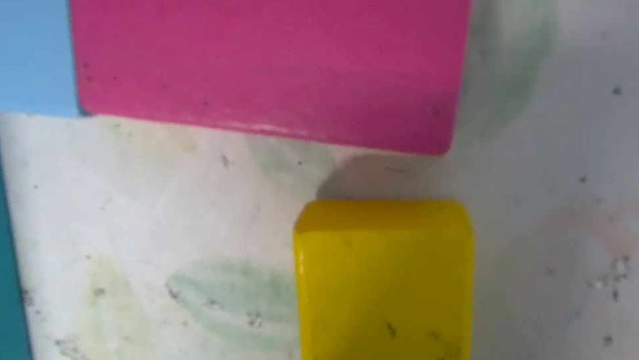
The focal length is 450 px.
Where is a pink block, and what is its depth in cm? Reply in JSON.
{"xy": [264, 30], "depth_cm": 6.6}
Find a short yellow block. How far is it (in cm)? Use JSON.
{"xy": [383, 256], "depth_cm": 7.4}
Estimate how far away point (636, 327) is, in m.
0.09
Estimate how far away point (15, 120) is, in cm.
9.0
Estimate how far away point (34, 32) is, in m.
0.07
